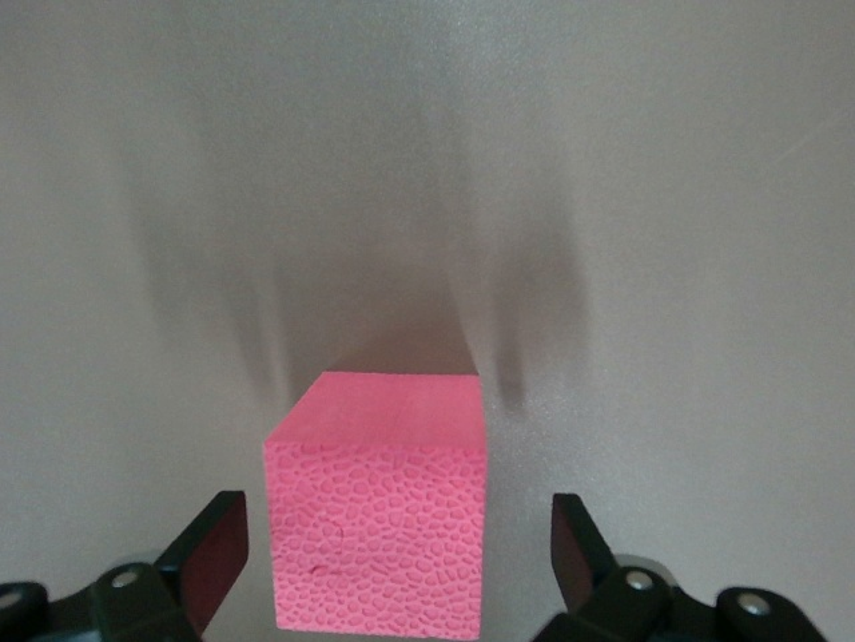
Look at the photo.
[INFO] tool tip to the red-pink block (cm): 2.5
